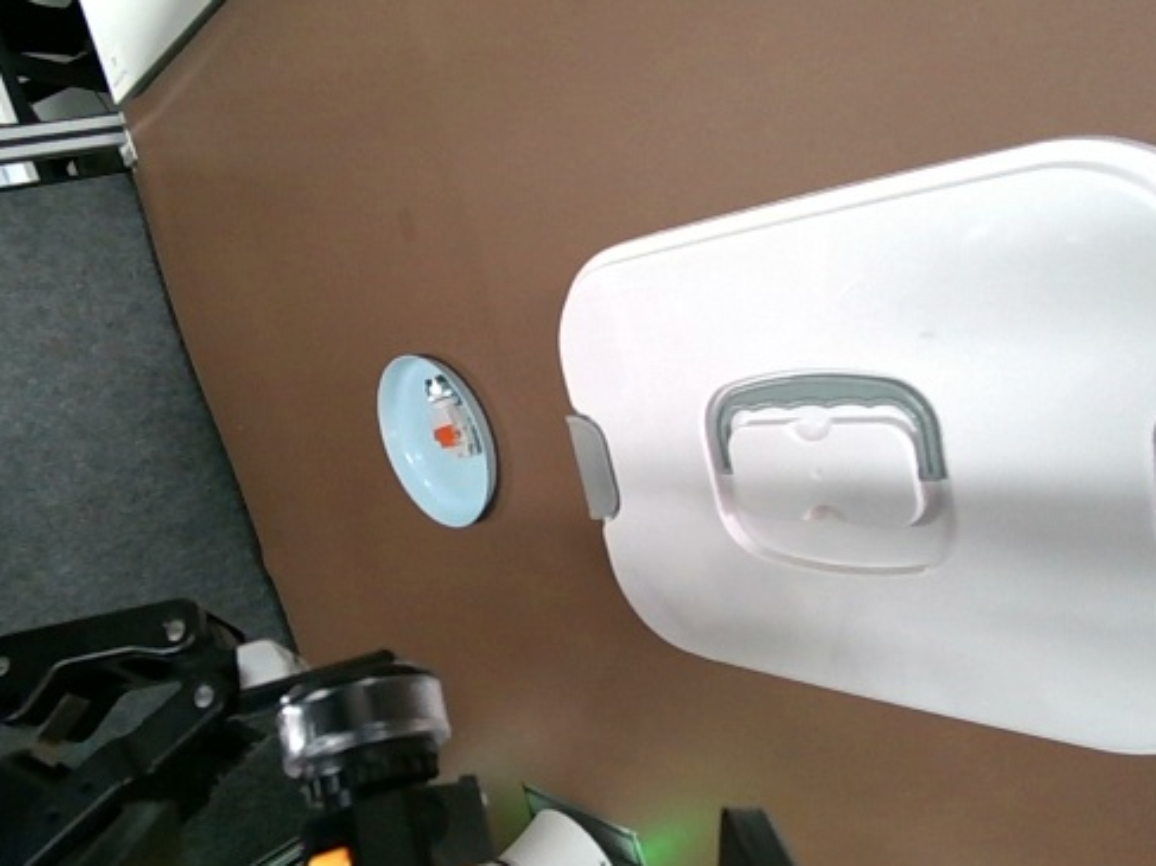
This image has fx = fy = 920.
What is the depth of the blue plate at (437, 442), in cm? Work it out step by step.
Real size ~ 18.1 cm
Edges: (405, 357), (471, 523)
Size in the image = sqrt((471 - 405)**2 + (523 - 357)**2) = 179 px
Distance from the camera = focal length * real size / size in the image = 920 * 18.1 / 179 = 93.0 cm
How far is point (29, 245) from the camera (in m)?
1.320
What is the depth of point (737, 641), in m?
0.505
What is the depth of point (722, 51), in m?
0.557
